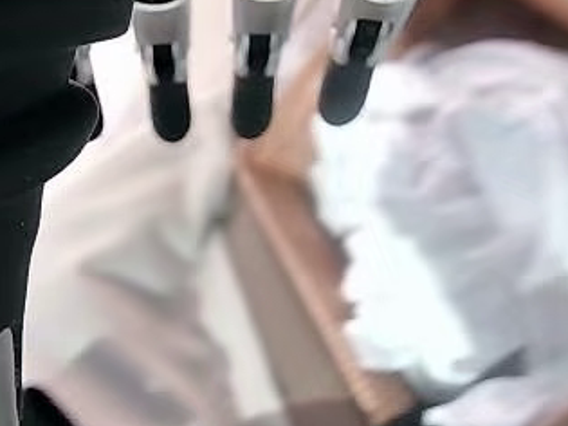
> the depth at the surface at (2, 29)?
A: 12.4 centimeters B: 5.2 centimeters C: 19.2 centimeters D: 8.0 centimeters
B
> What depth does the camera see the surface at (404, 8) at?
A: 15.7 centimeters B: 34.2 centimeters
A
> I'm wondering how far the surface at (18, 309) is from the surface at (323, 381).
A: 61.5 centimeters B: 91.7 centimeters C: 41.2 centimeters D: 27.6 centimeters
C
